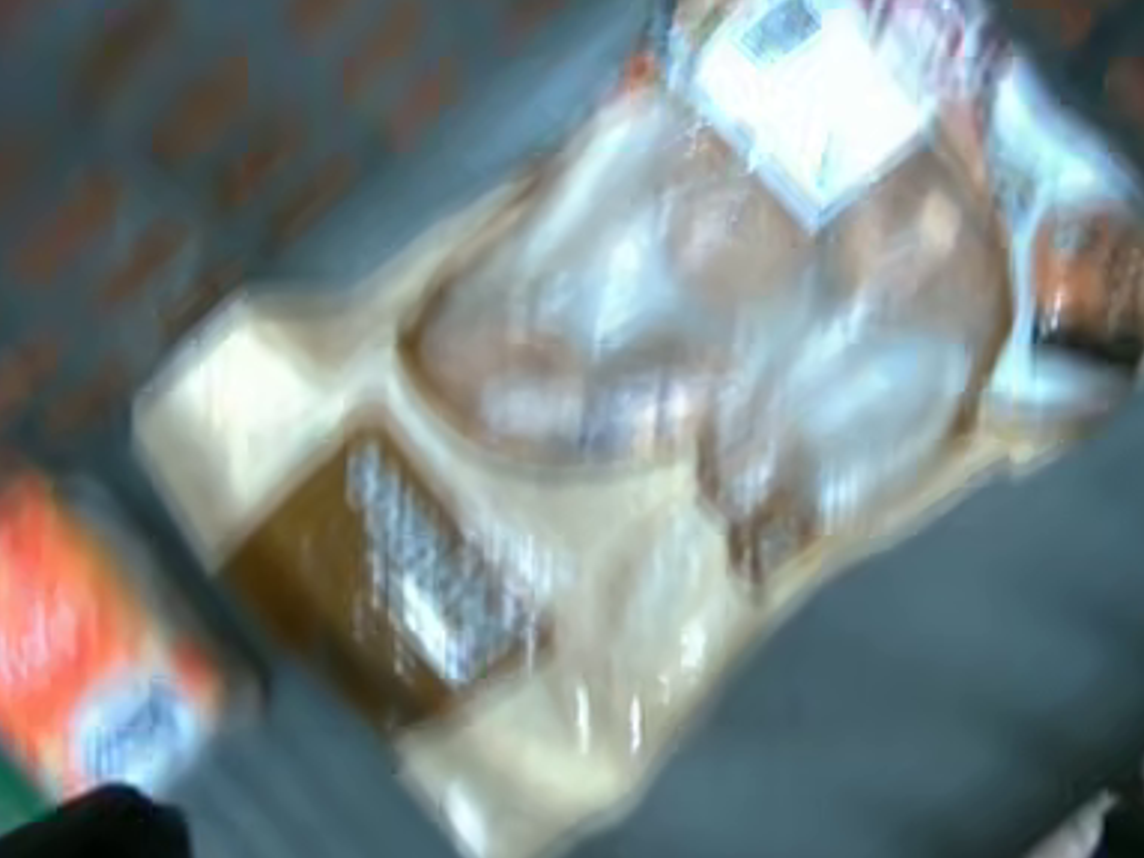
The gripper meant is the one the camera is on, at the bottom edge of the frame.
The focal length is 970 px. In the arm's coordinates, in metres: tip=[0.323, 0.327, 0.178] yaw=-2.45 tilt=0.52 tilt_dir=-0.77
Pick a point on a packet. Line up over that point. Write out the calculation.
Packet: pixel (37, 620)
Where the gripper would land: (665, 679)
Error right in the image ~ -0.151 m
Error up in the image ~ 0.012 m
Image right, in the arm's axes = (cos(yaw), sin(yaw)) = (cos(-2.45), sin(-2.45)) = (-0.770, -0.638)
Image up, in the arm's axes = (-sin(yaw), cos(yaw)) = (0.638, -0.770)
Move = error right * image right + error up * image up = -0.151 * (-0.770, -0.638) + 0.012 * (0.638, -0.770) = (0.124, 0.087) m
Target = tip + move = (0.323, 0.327) + (0.124, 0.087) = (0.447, 0.414) m
Distance to move = sqrt(0.124**2 + 0.087**2) = 0.151 m
Lined up to begin with (within 0.02 m)? 0.151 >= 0.02, so no
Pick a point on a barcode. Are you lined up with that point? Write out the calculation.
Barcode: pixel (781, 34)
Where the gripper would land: (665, 679)
Error right in the image ~ 0.025 m
Error up in the image ~ 0.149 m
Image right, in the arm's axes = (cos(yaw), sin(yaw)) = (cos(-2.45), sin(-2.45)) = (-0.770, -0.638)
Image up, in the arm's axes = (-sin(yaw), cos(yaw)) = (0.638, -0.770)
Move = error right * image right + error up * image up = 0.025 * (-0.770, -0.638) + 0.149 * (0.638, -0.770) = (0.076, -0.131) m
Target = tip + move = (0.323, 0.327) + (0.076, -0.131) = (0.399, 0.196) m
Distance to move = sqrt(0.076**2 + (-0.131)**2) = 0.151 m
Lined up (within 0.02 m)? 0.151 >= 0.02, so no
